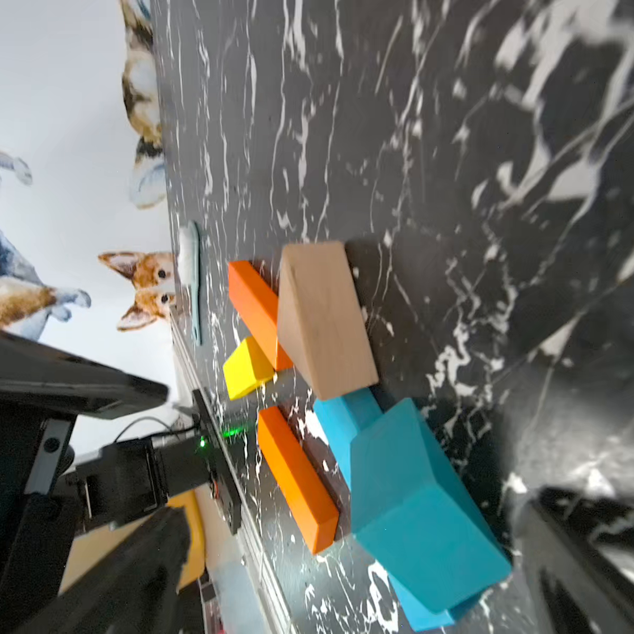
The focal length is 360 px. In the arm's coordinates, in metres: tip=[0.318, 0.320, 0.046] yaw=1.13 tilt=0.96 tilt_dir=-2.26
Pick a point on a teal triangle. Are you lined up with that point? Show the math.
Teal triangle: at (422, 494)
Where the gripper would land if lowered vertically: (380, 510)
Offset right in the picture ≈ 0.009 m
Offset up in the picture ≈ 0.007 m
Picture right, in the arm's axes = (cos(yaw), sin(yaw)) = (cos(1.13), sin(1.13)) = (0.427, 0.904)
Picture up, in the arm's axes = (-sin(yaw), cos(yaw)) = (-0.904, 0.427)
Move = offset right × picture right + offset up × picture up = 0.009 × (0.427, 0.904) + 0.007 × (-0.904, 0.427) = (-0.002, 0.011) m
Target = tip + move = (0.318, 0.320) + (-0.002, 0.011) = (0.316, 0.331) m
Length of the move = √((-0.002)² + 0.011²) = 0.011 m
Lined up (within 0.02 m)? 0.011 < 0.02, so yes
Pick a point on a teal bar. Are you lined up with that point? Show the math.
Teal bar: at (341, 426)
Where the gripper would land if lowered vertically: (380, 510)
Offset right in the picture ≈ -0.048 m
Offset up in the picture ≈ -0.004 m
Picture right, in the arm's axes = (cos(yaw), sin(yaw)) = (cos(1.13), sin(1.13)) = (0.427, 0.904)
Picture up, in the arm's axes = (-sin(yaw), cos(yaw)) = (-0.904, 0.427)
Move = offset right × picture right + offset up × picture up = -0.048 × (0.427, 0.904) + (-0.004) × (-0.904, 0.427) = (-0.017, -0.045) m
Target = tip + move = (0.318, 0.320) + (-0.017, -0.045) = (0.301, 0.275) m
Length of the move = √((-0.017)² + (-0.045)²) = 0.048 m
Lined up (within 0.02 m)? 0.048 ≥ 0.02, so no
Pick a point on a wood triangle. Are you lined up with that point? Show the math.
Wood triangle: at (329, 323)
Where the gripper would land if lowered vertically: (380, 510)
Offset right in the picture ≈ -0.051 m
Offset up in the picture ≈ 0.038 m
Picture right, in the arm's axes = (cos(yaw), sin(yaw)) = (cos(1.13), sin(1.13)) = (0.427, 0.904)
Picture up, in the arm's axes = (-sin(yaw), cos(yaw)) = (-0.904, 0.427)
Move = offset right × picture right + offset up × picture up = -0.051 × (0.427, 0.904) + 0.038 × (-0.904, 0.427) = (-0.056, -0.030) m
Target = tip + move = (0.318, 0.320) + (-0.056, -0.030) = (0.262, 0.290) m
Length of the move = √((-0.056)² + (-0.030)²) = 0.064 m
Lined up (within 0.02 m)? 0.064 ≥ 0.02, so no
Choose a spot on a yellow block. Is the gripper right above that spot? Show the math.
Yellow block: at (245, 366)
Where the gripper would land if lowered vertically: (380, 510)
Offset right in the picture ≈ -0.175 m
Offset up in the picture ≈ -0.021 m, ignoring height (the point only appears above the landing spot because of the viewpoint)
Picture right, in the arm's axes = (cos(yaw), sin(yaw)) = (cos(1.13), sin(1.13)) = (0.427, 0.904)
Picture up, in the arm's axes = (-sin(yaw), cos(yaw)) = (-0.904, 0.427)
Move = offset right × picture right + offset up × picture up = -0.175 × (0.427, 0.904) + (-0.021) × (-0.904, 0.427) = (-0.056, -0.167) m
Target = tip + move = (0.318, 0.320) + (-0.056, -0.167) = (0.262, 0.153) m
Length of the move = √((-0.056)² + (-0.167)²) = 0.176 m
Lined up (within 0.02 m)? 0.176 ≥ 0.02, so no
